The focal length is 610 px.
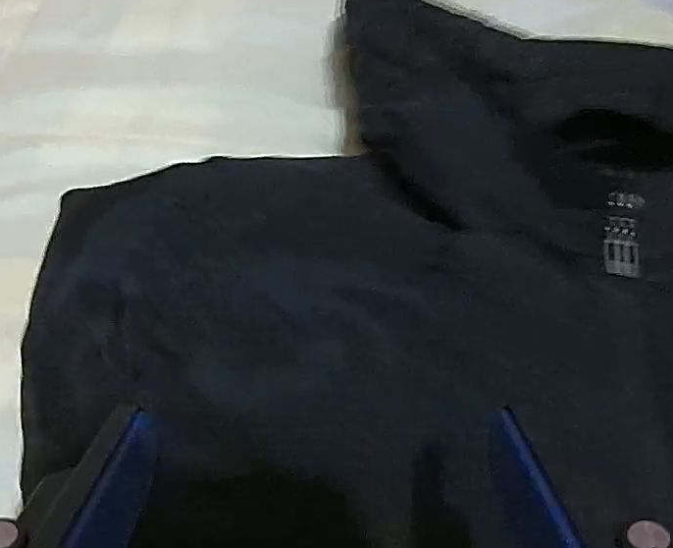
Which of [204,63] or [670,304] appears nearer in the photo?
[670,304]

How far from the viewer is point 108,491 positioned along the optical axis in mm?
86

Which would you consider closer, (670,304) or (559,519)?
(559,519)

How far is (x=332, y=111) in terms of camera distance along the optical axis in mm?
368

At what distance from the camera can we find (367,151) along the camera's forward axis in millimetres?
280

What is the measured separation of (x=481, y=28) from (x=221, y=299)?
12.69 inches

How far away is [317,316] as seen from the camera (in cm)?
17.3

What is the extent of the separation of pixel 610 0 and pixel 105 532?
755 mm

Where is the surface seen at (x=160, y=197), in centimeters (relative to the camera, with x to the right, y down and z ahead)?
(-5.8, -2.5, 19.1)

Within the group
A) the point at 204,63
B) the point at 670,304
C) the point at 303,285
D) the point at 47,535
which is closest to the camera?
the point at 47,535

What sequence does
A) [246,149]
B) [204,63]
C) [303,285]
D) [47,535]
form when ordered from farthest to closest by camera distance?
[204,63] → [246,149] → [303,285] → [47,535]

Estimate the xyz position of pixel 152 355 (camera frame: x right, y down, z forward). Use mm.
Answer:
(-50, 22, 159)

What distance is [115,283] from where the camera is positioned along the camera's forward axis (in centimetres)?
17.2

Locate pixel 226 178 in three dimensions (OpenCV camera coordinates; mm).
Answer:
(-37, -32, 199)

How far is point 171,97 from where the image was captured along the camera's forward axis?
342 millimetres

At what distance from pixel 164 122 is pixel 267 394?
22.2cm

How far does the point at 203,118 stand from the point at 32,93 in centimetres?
10.8

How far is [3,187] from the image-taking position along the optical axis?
0.860 ft

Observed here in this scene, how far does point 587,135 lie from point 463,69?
7.5 cm

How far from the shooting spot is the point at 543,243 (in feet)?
0.85

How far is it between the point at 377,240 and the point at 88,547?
0.15 meters

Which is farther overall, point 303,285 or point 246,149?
point 246,149

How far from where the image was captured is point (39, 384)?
0.16m
